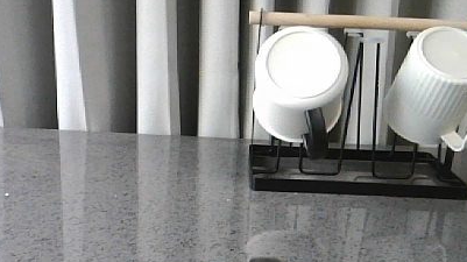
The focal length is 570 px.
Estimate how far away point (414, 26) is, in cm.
59.7
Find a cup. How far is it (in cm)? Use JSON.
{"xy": [446, 65], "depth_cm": 53.1}
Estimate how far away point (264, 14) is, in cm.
59.5
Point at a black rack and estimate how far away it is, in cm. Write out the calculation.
Location: (355, 169)
Endpoints: (357, 193), (364, 38)
Size in pixels = √((364 − 357)² + (193 − 38)²) = 155 px
Actual size ≈ 17.0 cm
Depth = focal length × actual size / size in pixels = 570 × 17.0 / 155 = 62.5 cm
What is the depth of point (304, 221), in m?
0.511
